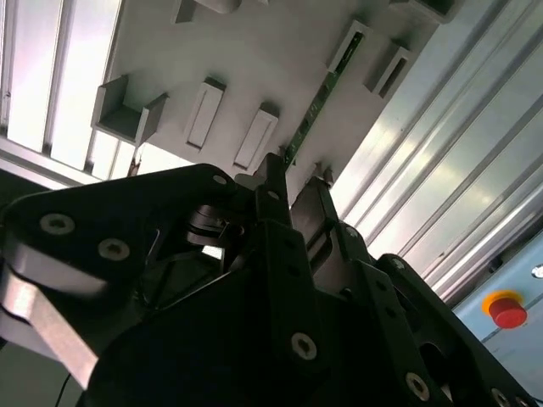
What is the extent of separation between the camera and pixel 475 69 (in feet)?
0.834

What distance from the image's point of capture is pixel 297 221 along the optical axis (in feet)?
0.491

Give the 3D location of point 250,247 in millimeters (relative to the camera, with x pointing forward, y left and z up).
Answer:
(98, 6, -13)

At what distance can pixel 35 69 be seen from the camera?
27.3cm

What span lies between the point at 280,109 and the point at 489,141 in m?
0.180

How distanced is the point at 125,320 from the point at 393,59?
0.754 feet

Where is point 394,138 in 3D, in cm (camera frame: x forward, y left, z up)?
(28.6, -10.6, 5.3)

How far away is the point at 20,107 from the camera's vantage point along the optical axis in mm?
291

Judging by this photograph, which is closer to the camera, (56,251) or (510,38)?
(56,251)

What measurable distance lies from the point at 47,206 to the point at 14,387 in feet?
5.273

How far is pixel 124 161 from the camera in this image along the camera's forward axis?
1.028 ft

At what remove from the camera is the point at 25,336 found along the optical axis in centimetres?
7.6

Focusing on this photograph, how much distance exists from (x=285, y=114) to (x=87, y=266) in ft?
0.748

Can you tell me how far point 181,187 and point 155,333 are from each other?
4.8cm

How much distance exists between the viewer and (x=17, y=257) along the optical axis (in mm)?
65

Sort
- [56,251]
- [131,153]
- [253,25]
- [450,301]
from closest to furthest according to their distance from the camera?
[56,251], [253,25], [131,153], [450,301]

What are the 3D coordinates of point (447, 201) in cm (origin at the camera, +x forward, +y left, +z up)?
(31.5, -16.7, 0.0)

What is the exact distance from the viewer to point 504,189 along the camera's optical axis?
305 mm

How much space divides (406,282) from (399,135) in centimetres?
20.2

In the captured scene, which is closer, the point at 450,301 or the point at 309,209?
the point at 309,209

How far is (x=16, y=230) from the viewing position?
2.56 inches

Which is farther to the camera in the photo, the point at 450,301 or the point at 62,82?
the point at 450,301

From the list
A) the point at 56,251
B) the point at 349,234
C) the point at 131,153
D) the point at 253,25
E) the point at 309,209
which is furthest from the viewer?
the point at 131,153
